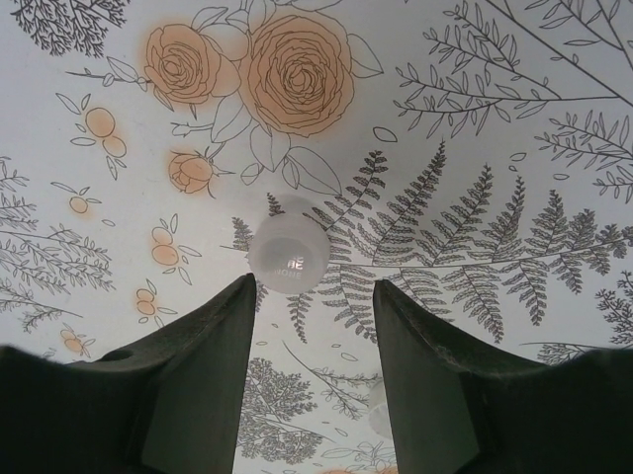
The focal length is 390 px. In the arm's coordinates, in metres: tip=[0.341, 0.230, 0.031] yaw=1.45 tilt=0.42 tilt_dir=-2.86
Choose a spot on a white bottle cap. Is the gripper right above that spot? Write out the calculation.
White bottle cap: at (289, 254)
Going straight down, the gripper lands at: (318, 271)
Gap right in the image ~ -0.012 m
Gap up in the image ~ 0.008 m
Image right, in the arm's axes = (cos(yaw), sin(yaw)) = (cos(1.45), sin(1.45)) = (0.121, 0.993)
Image up, in the arm's axes = (-sin(yaw), cos(yaw)) = (-0.993, 0.121)
Move = gap right * image right + gap up * image up = -0.012 * (0.121, 0.993) + 0.008 * (-0.993, 0.121) = (-0.009, -0.011) m
Target = tip + move = (0.341, 0.230) + (-0.009, -0.011) = (0.332, 0.219) m
Length of the move = sqrt((-0.009)**2 + (-0.011)**2) = 0.014 m
Lined up (within 0.02 m)? 0.014 < 0.02, so yes
